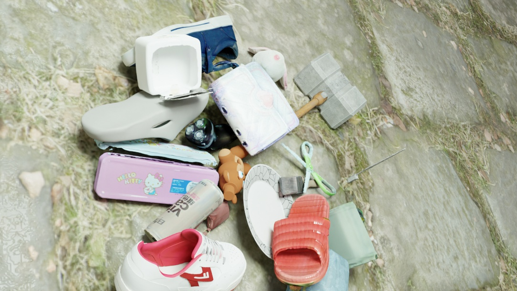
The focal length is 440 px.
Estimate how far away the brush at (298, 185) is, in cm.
92.7
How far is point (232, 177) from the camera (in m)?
0.780
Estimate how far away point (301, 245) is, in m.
0.767
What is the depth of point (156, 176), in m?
0.724
